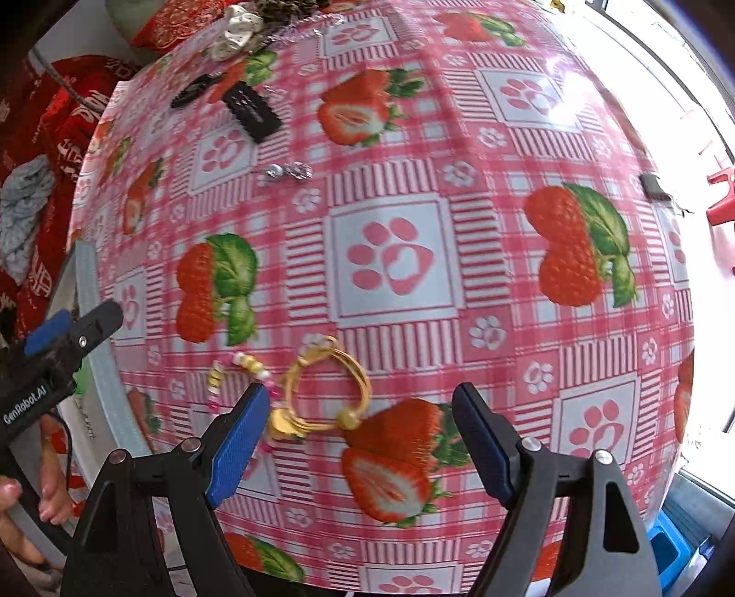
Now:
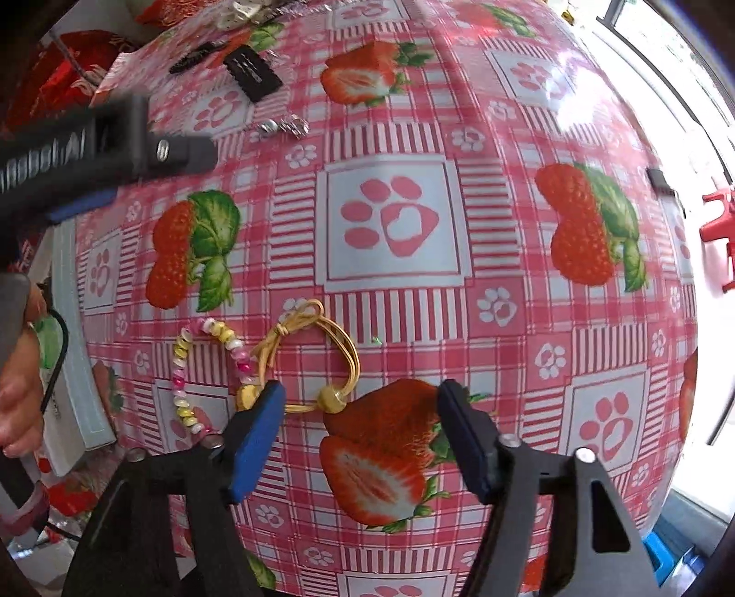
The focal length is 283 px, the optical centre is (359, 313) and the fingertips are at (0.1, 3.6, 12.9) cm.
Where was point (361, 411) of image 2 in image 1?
[374, 426]
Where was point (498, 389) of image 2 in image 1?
[491, 404]
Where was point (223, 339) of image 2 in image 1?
[252, 369]
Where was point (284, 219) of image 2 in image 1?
[297, 262]
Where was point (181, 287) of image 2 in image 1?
[209, 323]
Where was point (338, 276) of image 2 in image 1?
[348, 313]
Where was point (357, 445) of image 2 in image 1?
[371, 454]
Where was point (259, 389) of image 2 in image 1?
[286, 412]
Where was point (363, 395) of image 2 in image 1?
[375, 413]
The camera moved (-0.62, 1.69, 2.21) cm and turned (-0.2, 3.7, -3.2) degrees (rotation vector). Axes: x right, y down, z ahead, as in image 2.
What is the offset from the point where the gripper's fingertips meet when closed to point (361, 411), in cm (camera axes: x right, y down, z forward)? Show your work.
Same point in image 1: (374, 426)
Lens distortion: too large to triangulate
Depth by eye ≈ 12.9 cm
Right of the camera = (x - centre x) * depth / focal length = (361 - 359) * 12.9 / 283 = 0.1 cm
Down from the camera = (y - centre y) * depth / focal length = (411 - 313) * 12.9 / 283 = 4.5 cm
Offset = (right, down, depth) - fingertips = (0.1, 4.5, 12.9) - (0.1, 3.6, 12.9) = (0.0, 0.9, 0.0) cm
If I closed now, would that point be between the fingertips? yes
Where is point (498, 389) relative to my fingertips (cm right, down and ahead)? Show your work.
Same point in image 1: (491, 404)
Lens distortion: large, but it mostly cancels out here
With the camera's turn undone = (491, 404) rotated by (0.2, -3.7, 3.2) degrees = (464, 407)
Shift in x = 464 - 498 = -34 px
Pixels from centre = 464 - 359 = 105 px
Depth = (focal length * move right - pixels from centre * move ahead) / shift = (283 * (-0.62) - 105 * 2.21) / (-34) = (-175.46 - 232.05) / (-34) = -407.51 / (-34) = 12.0 cm
Right of the camera ≈ 6.6 cm
Down from the camera ≈ 3.6 cm
Offset = (right, down, depth) - fingertips = (6.6, 3.6, 12.0) - (0.1, 3.6, 12.9) = (6.5, 0.0, -0.9) cm
If I closed now, would that point be between the fingertips? no
